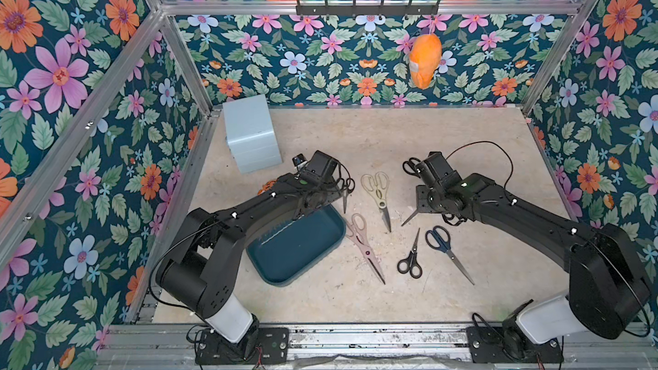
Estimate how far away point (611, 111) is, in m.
0.875
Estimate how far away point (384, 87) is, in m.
1.201
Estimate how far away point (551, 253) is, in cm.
49.6
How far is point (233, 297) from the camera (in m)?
0.563
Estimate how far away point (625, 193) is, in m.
0.841
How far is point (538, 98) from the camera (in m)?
1.204
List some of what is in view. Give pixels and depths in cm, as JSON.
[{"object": "blue handled scissors", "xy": [438, 237], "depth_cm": 90.8}]
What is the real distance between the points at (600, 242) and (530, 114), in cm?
87.6
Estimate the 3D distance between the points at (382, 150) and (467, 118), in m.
0.353
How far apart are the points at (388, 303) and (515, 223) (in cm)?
41.6
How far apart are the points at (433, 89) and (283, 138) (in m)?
0.564
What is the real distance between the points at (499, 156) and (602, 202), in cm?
29.2
